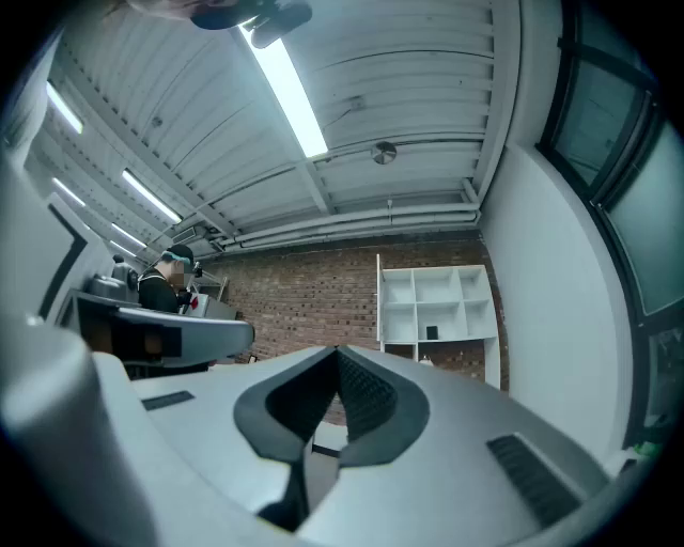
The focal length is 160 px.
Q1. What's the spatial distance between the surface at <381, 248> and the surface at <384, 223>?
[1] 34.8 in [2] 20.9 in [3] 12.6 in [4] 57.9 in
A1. 3

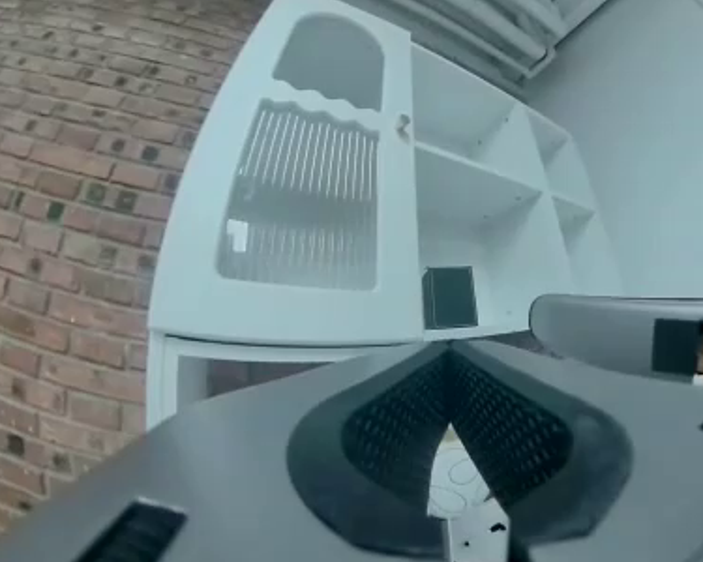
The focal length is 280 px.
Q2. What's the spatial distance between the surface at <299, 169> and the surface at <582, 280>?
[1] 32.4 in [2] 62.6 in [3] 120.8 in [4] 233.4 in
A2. 1

